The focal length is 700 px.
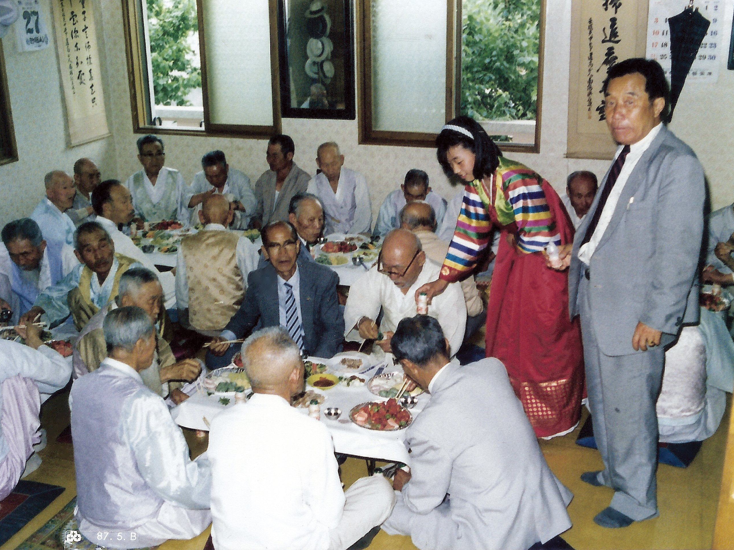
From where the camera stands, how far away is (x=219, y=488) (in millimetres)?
2474

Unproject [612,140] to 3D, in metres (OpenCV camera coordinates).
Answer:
(2.33, -1.28, 6.67)

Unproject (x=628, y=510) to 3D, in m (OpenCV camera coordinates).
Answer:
(1.30, 1.18, 3.50)

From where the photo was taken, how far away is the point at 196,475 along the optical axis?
2.91 metres

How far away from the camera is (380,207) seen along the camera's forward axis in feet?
23.8

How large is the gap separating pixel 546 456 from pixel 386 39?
4921 mm

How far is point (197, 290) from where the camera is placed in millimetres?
4862

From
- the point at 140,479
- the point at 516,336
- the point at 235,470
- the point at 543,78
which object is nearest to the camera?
the point at 235,470

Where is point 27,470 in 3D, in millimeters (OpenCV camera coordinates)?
(-1989, 1145, 4099)

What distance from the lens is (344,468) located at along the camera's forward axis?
411cm

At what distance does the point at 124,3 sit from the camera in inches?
328

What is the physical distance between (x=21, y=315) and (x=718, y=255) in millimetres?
5038

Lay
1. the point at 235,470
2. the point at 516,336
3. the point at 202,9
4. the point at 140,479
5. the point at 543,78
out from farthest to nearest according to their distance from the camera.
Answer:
the point at 202,9
the point at 543,78
the point at 516,336
the point at 140,479
the point at 235,470

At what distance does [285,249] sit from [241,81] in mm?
4699

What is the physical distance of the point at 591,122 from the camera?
22.1ft

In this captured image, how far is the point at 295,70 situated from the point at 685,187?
18.8ft

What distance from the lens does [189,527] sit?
3219 millimetres

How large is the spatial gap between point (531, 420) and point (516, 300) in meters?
0.76

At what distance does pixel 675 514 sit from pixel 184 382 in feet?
9.18

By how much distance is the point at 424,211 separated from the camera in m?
5.10

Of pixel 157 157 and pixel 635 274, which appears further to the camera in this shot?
pixel 157 157

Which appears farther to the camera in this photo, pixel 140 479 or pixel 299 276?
pixel 299 276

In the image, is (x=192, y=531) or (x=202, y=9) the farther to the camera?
(x=202, y=9)
